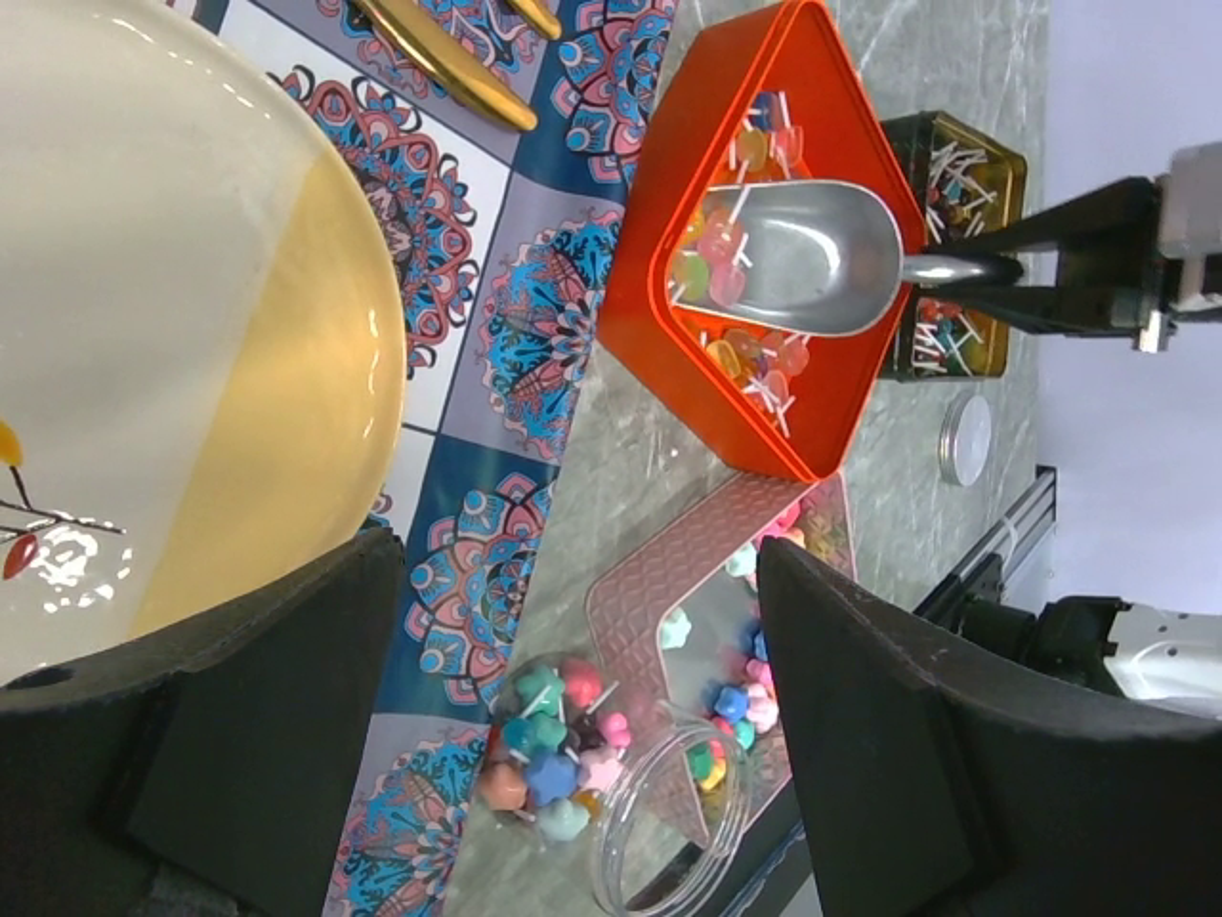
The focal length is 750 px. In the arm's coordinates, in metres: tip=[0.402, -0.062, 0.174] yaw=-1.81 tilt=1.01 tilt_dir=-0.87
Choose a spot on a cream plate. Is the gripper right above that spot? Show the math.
Cream plate: at (201, 314)
Going straight down, the gripper lands at: (294, 472)
Offset right in the image ~ -0.027 m
Offset up in the image ~ 0.052 m
Image right, in the arm's axes = (cos(yaw), sin(yaw)) = (cos(-1.81), sin(-1.81)) = (-0.237, -0.972)
Image up, in the arm's axes = (-sin(yaw), cos(yaw)) = (0.972, -0.237)
Move = offset right * image right + offset up * image up = -0.027 * (-0.237, -0.972) + 0.052 * (0.972, -0.237) = (0.057, 0.014) m
New position = tip + move = (0.402, -0.062) + (0.057, 0.014) = (0.459, -0.048) m
Length of the move = sqrt(0.057**2 + 0.014**2) = 0.059 m
Lined up (within 0.02 m)? 0.059 >= 0.02, so no
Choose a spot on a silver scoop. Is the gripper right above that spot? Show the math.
Silver scoop: at (829, 268)
Going straight down, the gripper lands at: (294, 472)
Offset right in the image ~ 0.281 m
Offset up in the image ~ 0.092 m
Image right, in the arm's axes = (cos(yaw), sin(yaw)) = (cos(-1.81), sin(-1.81)) = (-0.237, -0.972)
Image up, in the arm's axes = (-sin(yaw), cos(yaw)) = (0.972, -0.237)
Move = offset right * image right + offset up * image up = 0.281 * (-0.237, -0.972) + 0.092 * (0.972, -0.237) = (0.023, -0.295) m
New position = tip + move = (0.402, -0.062) + (0.023, -0.295) = (0.425, -0.357) m
Length of the move = sqrt(0.023**2 + (-0.295)**2) = 0.296 m
Lined up (within 0.02 m)? 0.296 >= 0.02, so no
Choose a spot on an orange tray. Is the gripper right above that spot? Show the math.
Orange tray: at (774, 48)
Going straight down, the gripper lands at: (294, 472)
Offset right in the image ~ 0.202 m
Offset up in the image ~ 0.181 m
Image right, in the arm's axes = (cos(yaw), sin(yaw)) = (cos(-1.81), sin(-1.81)) = (-0.237, -0.972)
Image up, in the arm's axes = (-sin(yaw), cos(yaw)) = (0.972, -0.237)
Move = offset right * image right + offset up * image up = 0.202 * (-0.237, -0.972) + 0.181 * (0.972, -0.237) = (0.128, -0.239) m
New position = tip + move = (0.402, -0.062) + (0.128, -0.239) = (0.530, -0.301) m
Length of the move = sqrt(0.128**2 + (-0.239)**2) = 0.271 m
Lined up (within 0.02 m)? 0.271 >= 0.02, so no
